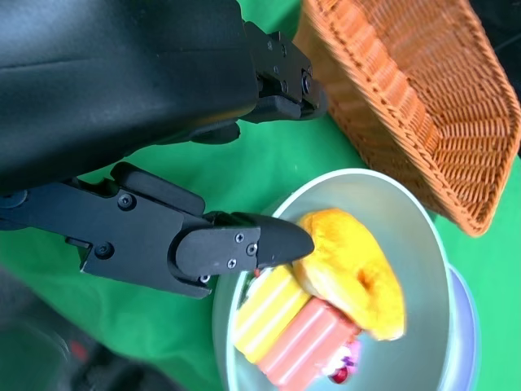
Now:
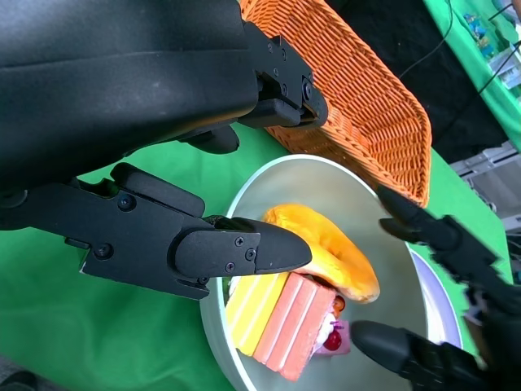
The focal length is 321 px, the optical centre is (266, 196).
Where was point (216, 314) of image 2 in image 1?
[224, 338]
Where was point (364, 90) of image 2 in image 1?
[453, 74]
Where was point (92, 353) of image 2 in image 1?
[107, 323]
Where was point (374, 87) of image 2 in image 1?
[466, 73]
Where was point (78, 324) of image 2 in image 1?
[97, 294]
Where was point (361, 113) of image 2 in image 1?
[440, 100]
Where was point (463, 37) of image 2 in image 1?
out of view
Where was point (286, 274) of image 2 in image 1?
[307, 297]
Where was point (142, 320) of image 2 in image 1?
[157, 298]
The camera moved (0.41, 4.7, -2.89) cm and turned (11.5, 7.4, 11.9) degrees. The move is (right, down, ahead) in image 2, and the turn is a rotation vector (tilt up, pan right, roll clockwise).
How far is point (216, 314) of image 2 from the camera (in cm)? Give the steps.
Same point in image 1: (224, 338)
Lens distortion: small
With the camera's turn undone = (224, 338) rotated by (-11.5, -7.4, -11.9) degrees = (215, 439)
Shift in y = 439 - 314 = 125 px
Pixels from centre = 439 - 196 = 243 px
Depth = (focal length * move down - pixels from centre * move ahead) / shift = (321 * 4.7 - 243 * (-2.89)) / 125 = (1508.7 - (-702.27)) / 125 = 2210.97 / 125 = 17.7 cm
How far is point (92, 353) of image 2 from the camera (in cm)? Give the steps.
Same point in image 1: (107, 323)
Lens distortion: small
With the camera's turn undone = (107, 323) rotated by (-11.5, -7.4, -11.9) degrees = (71, 462)
Shift in y = 462 - 353 = 109 px
Pixels from centre = 462 - 196 = 266 px
Depth = (focal length * move down - pixels from centre * move ahead) / shift = (321 * 4.7 - 266 * (-2.89)) / 109 = (1508.7 - (-768.74)) / 109 = 2277.44 / 109 = 20.9 cm
